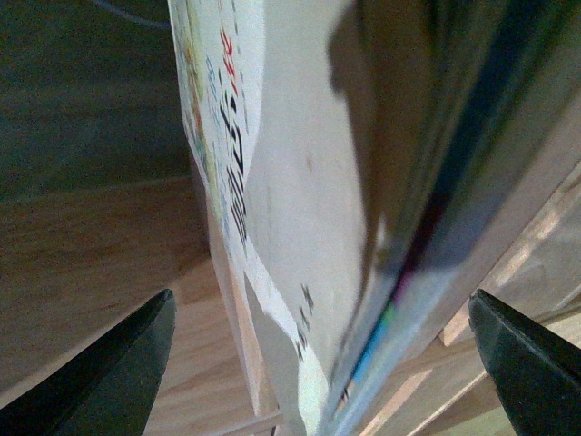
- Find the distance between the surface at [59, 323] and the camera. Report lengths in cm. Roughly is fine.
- About 32 centimetres
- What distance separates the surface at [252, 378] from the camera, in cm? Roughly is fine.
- About 26 centimetres
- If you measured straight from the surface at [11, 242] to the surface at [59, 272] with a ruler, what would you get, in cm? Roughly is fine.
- About 8 centimetres
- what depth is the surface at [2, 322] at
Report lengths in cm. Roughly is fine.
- About 31 centimetres
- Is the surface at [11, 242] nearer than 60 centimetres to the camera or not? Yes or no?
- Yes
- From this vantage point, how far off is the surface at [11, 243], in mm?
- About 378 millimetres
